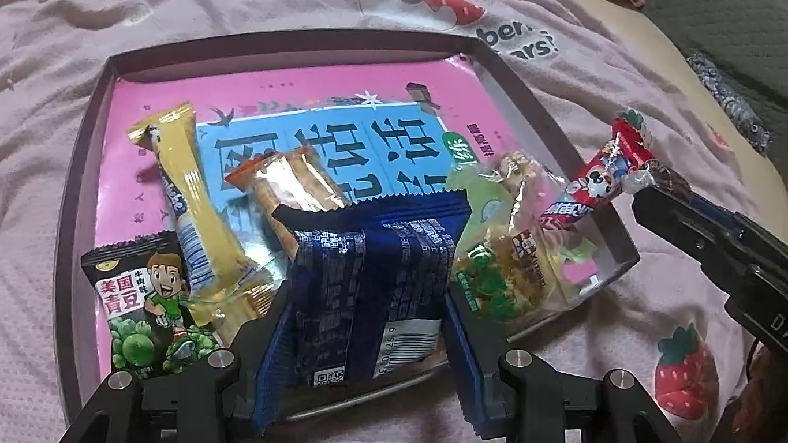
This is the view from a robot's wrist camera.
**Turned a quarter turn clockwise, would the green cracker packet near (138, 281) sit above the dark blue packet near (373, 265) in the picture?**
yes

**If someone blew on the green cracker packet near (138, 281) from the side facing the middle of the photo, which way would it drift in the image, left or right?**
left

